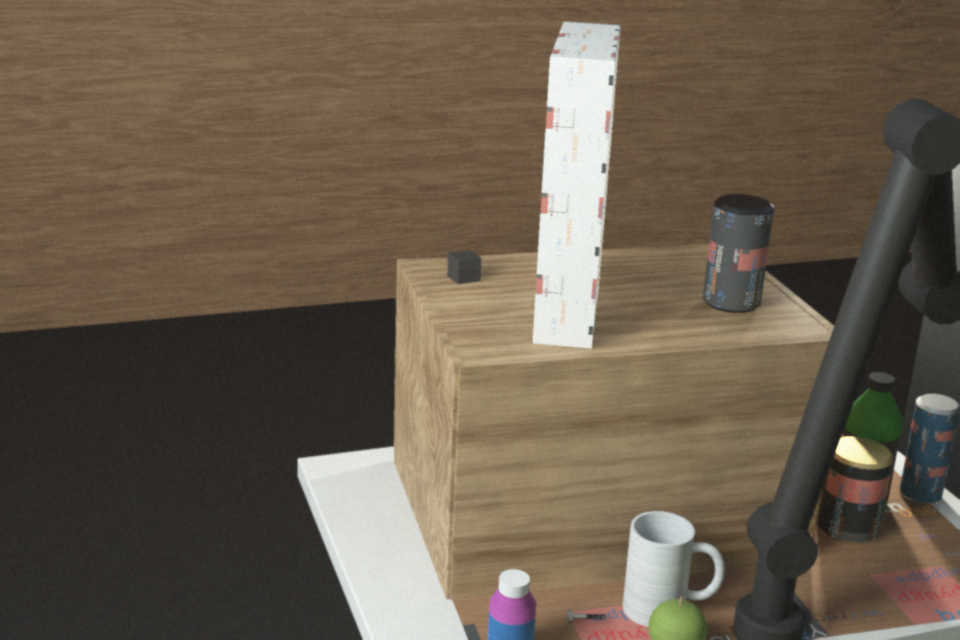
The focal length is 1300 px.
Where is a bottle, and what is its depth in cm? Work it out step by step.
Pixel: (512, 608)
Edges: (490, 605), (535, 605)
Size in the image = 535 - 490 = 45 px
True size: about 4.5 cm
Depth = focal length * true size / size in the image = 1300 * 4.5 / 45 = 130.0 cm
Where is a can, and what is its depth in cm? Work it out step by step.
Pixel: (929, 448)
Edges: (918, 503), (940, 395)
Size in the image = sqrt((940 - 918)^2 + (503 - 395)^2) = 110 px
True size: about 14.1 cm
Depth = focal length * true size / size in the image = 1300 * 14.1 / 110 = 166.6 cm
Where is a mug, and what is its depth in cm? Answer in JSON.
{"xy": [663, 564], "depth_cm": 134.8}
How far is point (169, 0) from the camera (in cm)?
324.7
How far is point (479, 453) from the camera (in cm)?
134.4
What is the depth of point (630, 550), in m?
1.373
